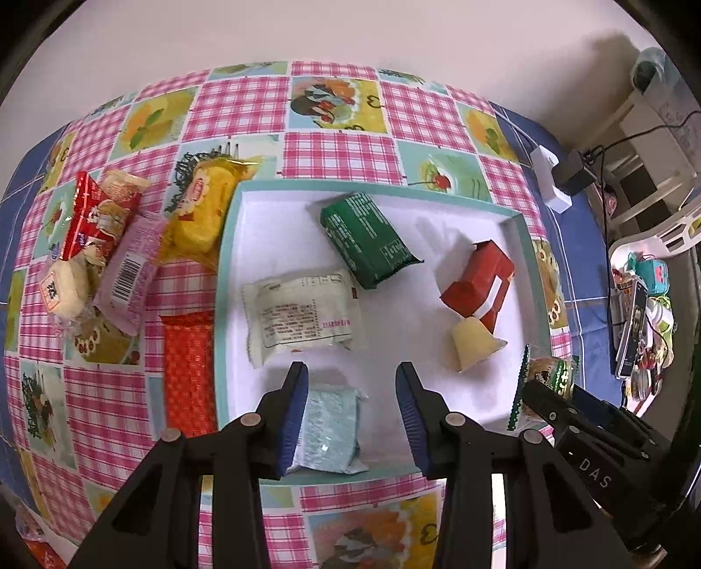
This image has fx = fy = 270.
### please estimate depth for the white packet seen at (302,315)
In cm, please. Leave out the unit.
18.7

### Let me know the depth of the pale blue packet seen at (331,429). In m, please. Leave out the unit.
0.165

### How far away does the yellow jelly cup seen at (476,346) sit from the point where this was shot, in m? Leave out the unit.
0.196

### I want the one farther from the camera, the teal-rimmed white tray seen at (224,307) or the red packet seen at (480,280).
red packet

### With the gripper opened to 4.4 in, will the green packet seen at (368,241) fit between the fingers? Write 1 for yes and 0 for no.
1

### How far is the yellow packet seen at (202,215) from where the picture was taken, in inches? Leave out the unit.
6.7

